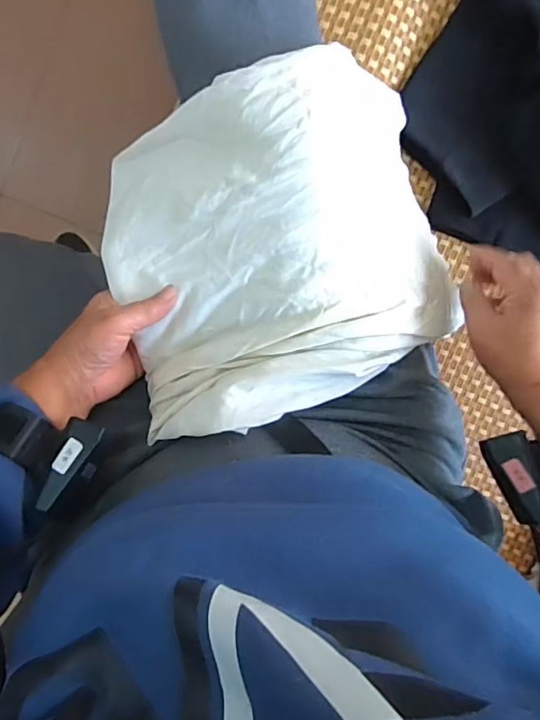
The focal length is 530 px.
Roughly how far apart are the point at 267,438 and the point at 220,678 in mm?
209

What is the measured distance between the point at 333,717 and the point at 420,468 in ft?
1.002

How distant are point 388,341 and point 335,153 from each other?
0.161m

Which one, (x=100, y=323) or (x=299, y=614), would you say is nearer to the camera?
(x=299, y=614)

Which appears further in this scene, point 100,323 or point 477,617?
point 100,323

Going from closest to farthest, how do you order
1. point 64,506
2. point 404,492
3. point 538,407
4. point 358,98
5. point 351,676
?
point 351,676, point 404,492, point 64,506, point 538,407, point 358,98

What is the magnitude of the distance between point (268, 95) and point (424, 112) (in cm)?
22.0

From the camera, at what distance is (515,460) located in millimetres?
397

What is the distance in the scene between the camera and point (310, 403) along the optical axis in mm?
418

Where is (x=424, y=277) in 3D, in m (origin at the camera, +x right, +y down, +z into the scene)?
(0.134, -0.072, 0.463)

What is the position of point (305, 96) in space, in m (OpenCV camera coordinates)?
(0.027, -0.207, 0.418)

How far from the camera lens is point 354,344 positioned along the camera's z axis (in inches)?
16.65

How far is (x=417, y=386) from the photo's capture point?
0.472 metres

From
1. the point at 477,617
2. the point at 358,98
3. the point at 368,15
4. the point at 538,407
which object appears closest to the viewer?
the point at 477,617

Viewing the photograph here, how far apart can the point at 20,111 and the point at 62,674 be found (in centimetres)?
151.6

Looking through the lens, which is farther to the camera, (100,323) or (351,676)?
(100,323)

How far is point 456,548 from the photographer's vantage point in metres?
0.277

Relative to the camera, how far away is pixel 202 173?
428 mm

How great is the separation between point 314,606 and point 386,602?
0.034 m

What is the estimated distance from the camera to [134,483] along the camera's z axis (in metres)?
0.385

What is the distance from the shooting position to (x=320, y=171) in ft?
1.381

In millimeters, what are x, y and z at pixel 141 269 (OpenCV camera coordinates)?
(-109, -76, 440)

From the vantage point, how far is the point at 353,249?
1.395 feet
